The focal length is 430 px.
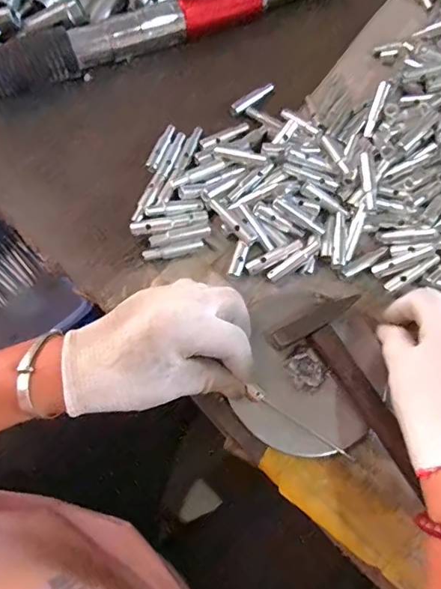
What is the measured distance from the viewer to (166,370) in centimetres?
27.6

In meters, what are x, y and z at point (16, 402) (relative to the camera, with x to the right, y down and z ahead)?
(-0.130, 0.069, 0.273)

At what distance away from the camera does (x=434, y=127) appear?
0.382 m

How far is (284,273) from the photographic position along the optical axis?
0.369m

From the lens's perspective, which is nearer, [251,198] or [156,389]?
[156,389]

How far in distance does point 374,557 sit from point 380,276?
212mm

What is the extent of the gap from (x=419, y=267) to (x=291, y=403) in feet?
0.512

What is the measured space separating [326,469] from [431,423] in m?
0.091

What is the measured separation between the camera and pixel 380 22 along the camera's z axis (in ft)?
1.556

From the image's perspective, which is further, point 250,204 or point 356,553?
point 250,204

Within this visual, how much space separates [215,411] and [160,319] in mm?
103

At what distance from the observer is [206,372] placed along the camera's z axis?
0.303 m

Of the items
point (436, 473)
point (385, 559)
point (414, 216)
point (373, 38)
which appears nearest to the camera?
point (436, 473)

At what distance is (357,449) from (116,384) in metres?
0.191

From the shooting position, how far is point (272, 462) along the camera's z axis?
1.052 feet

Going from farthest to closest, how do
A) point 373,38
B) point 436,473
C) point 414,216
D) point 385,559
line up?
point 373,38, point 414,216, point 385,559, point 436,473

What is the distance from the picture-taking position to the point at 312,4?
478 millimetres

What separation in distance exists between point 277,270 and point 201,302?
0.328 feet

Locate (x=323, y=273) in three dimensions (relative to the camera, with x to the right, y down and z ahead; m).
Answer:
(0.088, -0.018, 0.367)

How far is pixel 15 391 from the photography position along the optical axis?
27.1 centimetres

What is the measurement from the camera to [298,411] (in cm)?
32.8

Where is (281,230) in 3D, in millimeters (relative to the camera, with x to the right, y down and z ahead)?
(54, -56, 376)

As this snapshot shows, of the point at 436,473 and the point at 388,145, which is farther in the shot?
the point at 388,145
